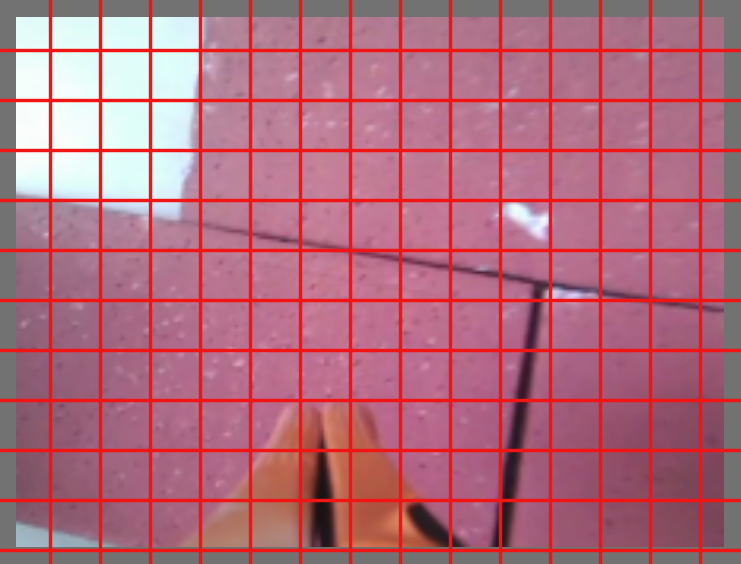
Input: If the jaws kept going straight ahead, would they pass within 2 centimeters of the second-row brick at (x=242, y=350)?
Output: No
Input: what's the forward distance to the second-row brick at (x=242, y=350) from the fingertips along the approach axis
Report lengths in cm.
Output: 8.8 centimeters
